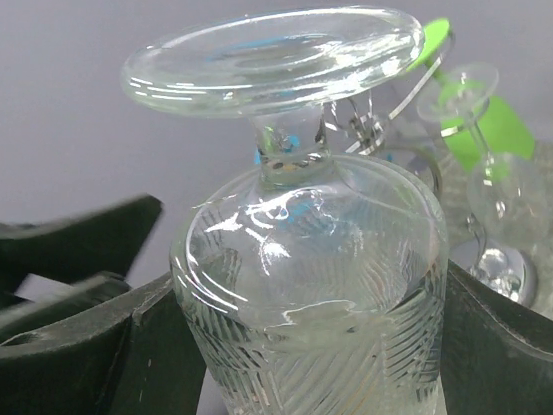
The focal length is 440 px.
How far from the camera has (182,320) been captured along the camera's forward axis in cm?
11.4

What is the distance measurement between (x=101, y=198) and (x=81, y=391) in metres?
0.592

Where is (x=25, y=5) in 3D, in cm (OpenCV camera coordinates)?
(-28.5, -23.3, 54.3)

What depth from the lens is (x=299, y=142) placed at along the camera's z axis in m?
0.092

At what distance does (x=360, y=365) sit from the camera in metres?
0.094

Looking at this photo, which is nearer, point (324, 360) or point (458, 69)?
point (324, 360)

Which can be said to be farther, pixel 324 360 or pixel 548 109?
pixel 548 109

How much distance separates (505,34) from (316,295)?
606mm

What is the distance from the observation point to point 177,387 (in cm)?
11.1

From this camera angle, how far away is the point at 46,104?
1.890 ft

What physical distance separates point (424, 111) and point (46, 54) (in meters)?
0.462

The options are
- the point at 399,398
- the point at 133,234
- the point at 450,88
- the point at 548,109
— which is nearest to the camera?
the point at 399,398

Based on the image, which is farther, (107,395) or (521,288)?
(521,288)

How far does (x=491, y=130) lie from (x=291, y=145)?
0.397 m

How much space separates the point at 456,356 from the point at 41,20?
1.993ft

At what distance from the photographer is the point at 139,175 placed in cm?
64.6

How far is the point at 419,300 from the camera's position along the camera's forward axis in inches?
3.66

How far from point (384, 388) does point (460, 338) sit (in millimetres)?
22

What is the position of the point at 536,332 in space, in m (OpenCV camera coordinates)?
(0.047, 0.023, 0.073)

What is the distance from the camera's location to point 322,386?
9.6cm

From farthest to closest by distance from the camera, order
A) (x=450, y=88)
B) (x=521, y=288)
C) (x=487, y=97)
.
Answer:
(x=521, y=288) > (x=450, y=88) > (x=487, y=97)

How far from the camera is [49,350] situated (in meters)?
0.070

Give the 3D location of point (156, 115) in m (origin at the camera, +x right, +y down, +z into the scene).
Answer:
(-0.165, -0.129, 0.639)
